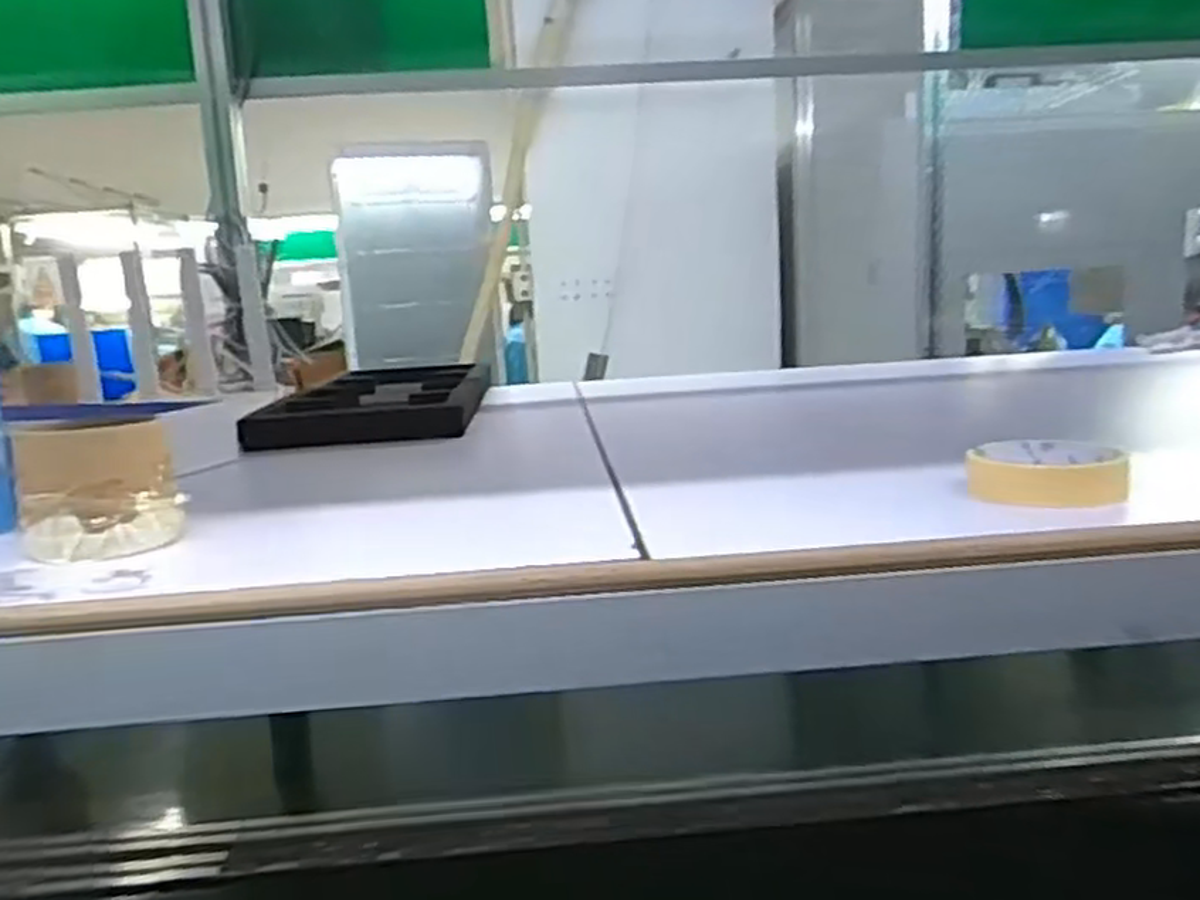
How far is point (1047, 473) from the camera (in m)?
0.565
